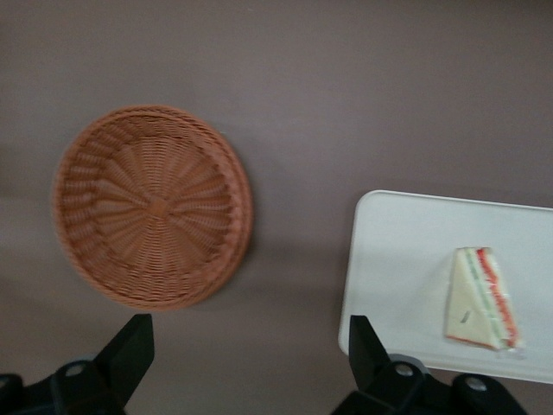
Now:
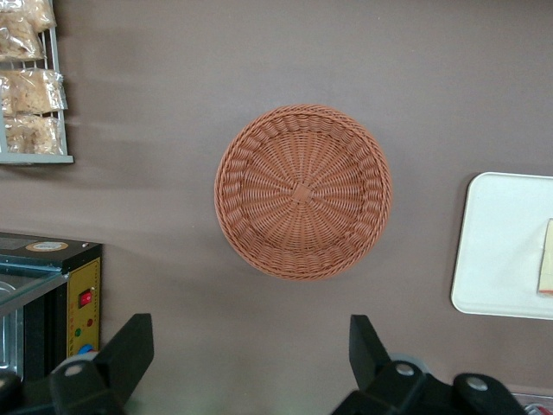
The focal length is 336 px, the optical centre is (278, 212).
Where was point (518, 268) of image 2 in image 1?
[420, 306]
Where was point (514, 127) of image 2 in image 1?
[410, 138]
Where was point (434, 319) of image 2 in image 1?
[321, 363]
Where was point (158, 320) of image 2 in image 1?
[7, 347]
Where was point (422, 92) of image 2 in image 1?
[300, 94]
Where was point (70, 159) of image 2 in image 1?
out of view
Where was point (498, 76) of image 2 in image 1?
[389, 78]
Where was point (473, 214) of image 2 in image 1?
[364, 240]
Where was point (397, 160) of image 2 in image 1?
[273, 172]
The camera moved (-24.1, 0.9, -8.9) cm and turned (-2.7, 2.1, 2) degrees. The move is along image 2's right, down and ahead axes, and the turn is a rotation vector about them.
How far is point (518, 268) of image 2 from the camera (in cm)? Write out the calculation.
Same point in image 1: (420, 306)
Lens distortion: small
Without the rotation = (420, 306) rotated by (2.7, -2.1, -2) degrees = (407, 283)
Disparity in x = 407 - 518 = -111 px
Pixels from centre = 407 - 278 = 129 px
Depth = (focal length * move right - pixels from centre * move ahead) / disparity = (336 * (-24.1) - 129 * (-8.9)) / (-111) = (-8097.6 - (-1148.1)) / (-111) = -6949.5 / (-111) = 62.6 cm
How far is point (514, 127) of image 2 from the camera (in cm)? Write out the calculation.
Same point in image 1: (410, 138)
Lens distortion: small
Without the rotation = (410, 138) rotated by (2.7, -2.1, -2) degrees = (395, 118)
Disparity in x = 395 - 514 = -119 px
Pixels from centre = 395 - 278 = 117 px
Depth = (focal length * move right - pixels from centre * move ahead) / disparity = (336 * (-24.1) - 117 * (-8.9)) / (-119) = (-8097.6 - (-1041.3)) / (-119) = -7056.3 / (-119) = 59.3 cm
